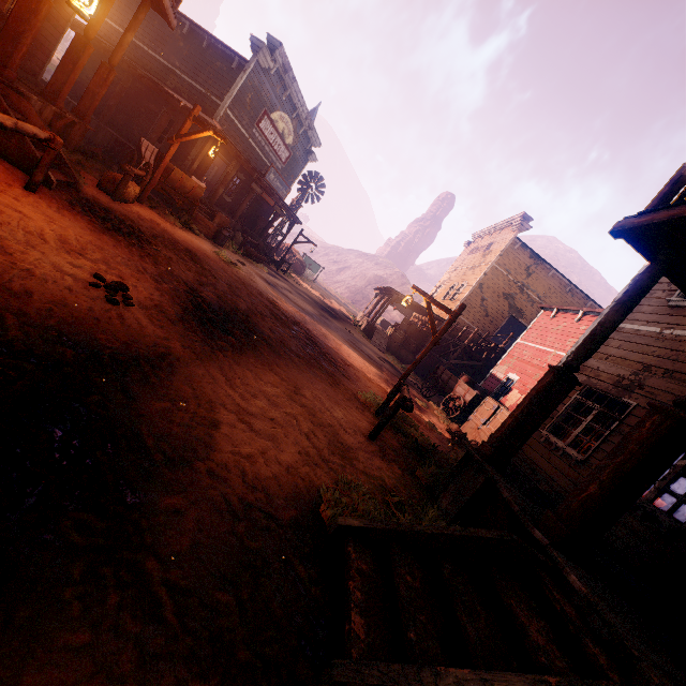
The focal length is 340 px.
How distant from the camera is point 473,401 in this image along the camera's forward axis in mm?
14227

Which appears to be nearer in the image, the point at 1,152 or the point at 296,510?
the point at 296,510

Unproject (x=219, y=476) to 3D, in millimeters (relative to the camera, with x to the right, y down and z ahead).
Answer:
(-952, 1026, 2637)

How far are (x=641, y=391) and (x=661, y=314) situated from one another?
6.73 feet

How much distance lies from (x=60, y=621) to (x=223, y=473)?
53.0 inches

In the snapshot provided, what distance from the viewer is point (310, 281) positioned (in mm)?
39438

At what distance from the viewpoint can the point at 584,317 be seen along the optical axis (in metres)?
14.3

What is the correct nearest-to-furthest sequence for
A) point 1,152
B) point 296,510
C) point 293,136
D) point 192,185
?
point 296,510
point 1,152
point 192,185
point 293,136

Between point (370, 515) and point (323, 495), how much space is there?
0.66m

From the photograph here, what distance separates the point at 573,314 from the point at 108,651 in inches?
702

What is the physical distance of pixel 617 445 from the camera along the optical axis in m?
3.33

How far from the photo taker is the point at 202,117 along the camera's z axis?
1373 cm

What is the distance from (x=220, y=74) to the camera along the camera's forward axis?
1588cm

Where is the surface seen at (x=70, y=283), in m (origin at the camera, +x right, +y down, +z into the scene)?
(-2.88, -0.63, 3.63)

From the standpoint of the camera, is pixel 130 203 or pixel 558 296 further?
pixel 558 296

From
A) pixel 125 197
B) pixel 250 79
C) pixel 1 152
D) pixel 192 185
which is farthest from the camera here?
pixel 250 79

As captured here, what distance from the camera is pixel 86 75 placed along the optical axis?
55.2ft

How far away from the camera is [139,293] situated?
4645 mm

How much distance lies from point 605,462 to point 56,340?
5.02 metres

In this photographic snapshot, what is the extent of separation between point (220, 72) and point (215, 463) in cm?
1939

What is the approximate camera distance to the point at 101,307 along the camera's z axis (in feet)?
12.0

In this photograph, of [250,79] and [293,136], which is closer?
[250,79]

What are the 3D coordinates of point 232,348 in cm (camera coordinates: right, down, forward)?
(-166, 9, 513)
